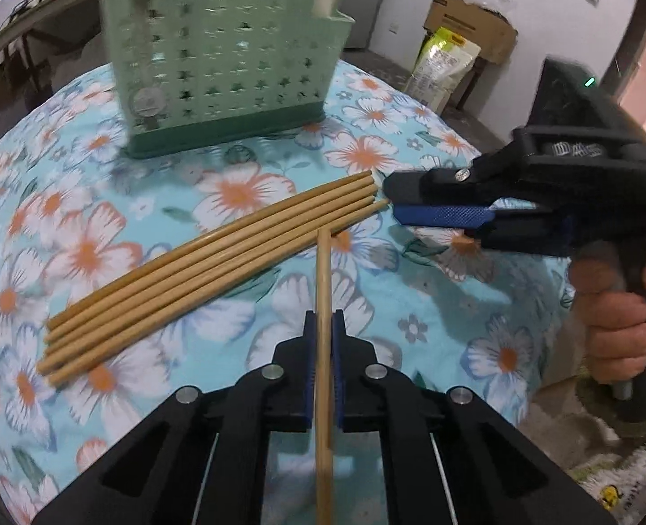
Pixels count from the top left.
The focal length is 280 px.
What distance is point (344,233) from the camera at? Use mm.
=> The depth is 169mm.
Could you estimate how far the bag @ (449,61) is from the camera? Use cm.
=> Looks like 104.9cm.
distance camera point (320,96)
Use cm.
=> Looks like 21.5cm.
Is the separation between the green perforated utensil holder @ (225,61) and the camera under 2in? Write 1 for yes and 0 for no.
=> 0
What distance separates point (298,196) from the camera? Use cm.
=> Its depth is about 17.2cm.
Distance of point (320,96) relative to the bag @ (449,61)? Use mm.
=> That's roughly 1400mm.
